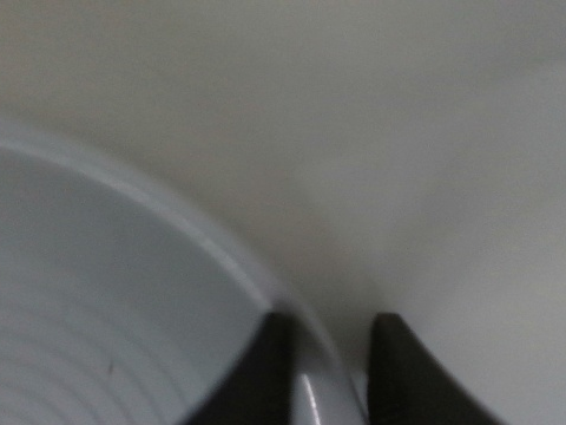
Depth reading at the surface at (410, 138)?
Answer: Approx. 11.7 centimeters
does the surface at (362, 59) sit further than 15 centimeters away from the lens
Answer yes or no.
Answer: No
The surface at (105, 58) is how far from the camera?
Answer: Approx. 11.3 centimeters
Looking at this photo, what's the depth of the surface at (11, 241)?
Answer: Approx. 12.2 centimeters
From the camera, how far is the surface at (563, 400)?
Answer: Approx. 13.1 centimeters
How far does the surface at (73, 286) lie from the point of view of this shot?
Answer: Approx. 12.4 centimeters
